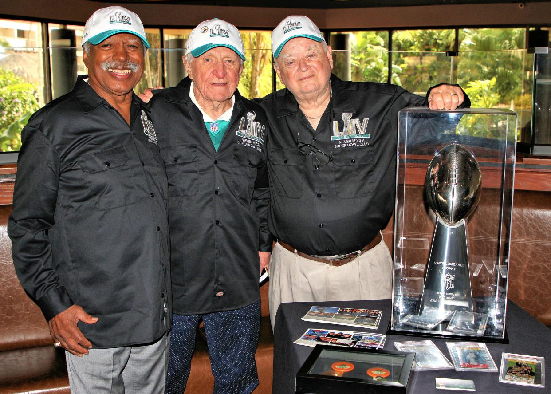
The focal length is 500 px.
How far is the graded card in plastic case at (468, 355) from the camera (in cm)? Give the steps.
Opposite edges: (446, 342), (497, 371)
Physical size ≈ 15.9 cm
Apparent size = √((497 - 446)² + (371 - 342)²) = 59 px
Depth = focal length × physical size / apparent size = 500 × 15.9 / 59 = 134.7 cm
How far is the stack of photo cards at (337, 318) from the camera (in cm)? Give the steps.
Opposite edges: (307, 311), (380, 320)
Physical size ≈ 23.4 cm
Apparent size = √((380 - 307)² + (320 - 311)²) = 74 px
Depth = focal length × physical size / apparent size = 500 × 23.4 / 74 = 158.1 cm
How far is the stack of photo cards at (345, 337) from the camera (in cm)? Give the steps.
Opposite edges: (300, 337), (384, 342)
Physical size ≈ 24.4 cm
Apparent size = √((384 - 300)² + (342 - 337)²) = 84 px
Depth = focal length × physical size / apparent size = 500 × 24.4 / 84 = 145.2 cm
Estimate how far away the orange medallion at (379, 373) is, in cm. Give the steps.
Opposite edges: (366, 373), (390, 373)
Physical size ≈ 5.5 cm
Apparent size = 390 - 366 = 24 px
Depth = focal length × physical size / apparent size = 500 × 5.5 / 24 = 114.6 cm
